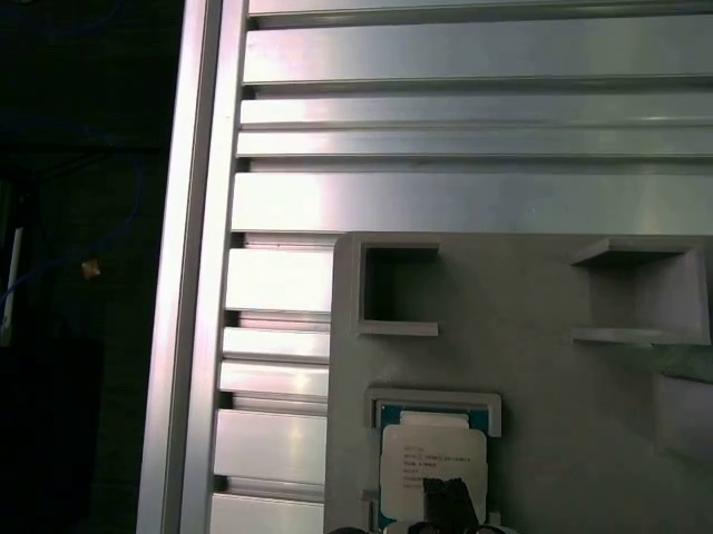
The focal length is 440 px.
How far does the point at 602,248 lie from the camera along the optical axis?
7.05 inches

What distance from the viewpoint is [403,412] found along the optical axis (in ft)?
0.645

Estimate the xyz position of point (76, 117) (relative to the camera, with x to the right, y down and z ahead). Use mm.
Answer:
(-779, -428, 1201)

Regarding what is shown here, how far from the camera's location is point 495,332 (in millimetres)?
201

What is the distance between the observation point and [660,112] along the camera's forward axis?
0.689 feet

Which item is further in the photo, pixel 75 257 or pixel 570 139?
pixel 75 257

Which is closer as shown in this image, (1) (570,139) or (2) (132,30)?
(1) (570,139)

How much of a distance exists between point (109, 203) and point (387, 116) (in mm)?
1186

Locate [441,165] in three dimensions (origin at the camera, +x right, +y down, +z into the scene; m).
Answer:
(0.040, -0.051, 0.211)

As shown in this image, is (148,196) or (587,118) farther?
(148,196)

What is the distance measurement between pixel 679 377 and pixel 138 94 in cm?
136.3

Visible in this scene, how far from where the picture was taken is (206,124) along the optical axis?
0.215m

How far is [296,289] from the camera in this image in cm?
21.0

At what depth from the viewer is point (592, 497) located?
19.9 centimetres

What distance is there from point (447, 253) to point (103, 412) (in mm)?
1230

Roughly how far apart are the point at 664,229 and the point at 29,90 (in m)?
1.539

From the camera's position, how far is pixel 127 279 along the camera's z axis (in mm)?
1162

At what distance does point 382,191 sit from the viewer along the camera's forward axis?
0.686ft

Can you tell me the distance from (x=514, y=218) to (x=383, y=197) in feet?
0.204

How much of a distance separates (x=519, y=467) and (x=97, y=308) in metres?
1.227

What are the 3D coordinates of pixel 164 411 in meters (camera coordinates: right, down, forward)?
(-0.093, 0.066, 0.208)
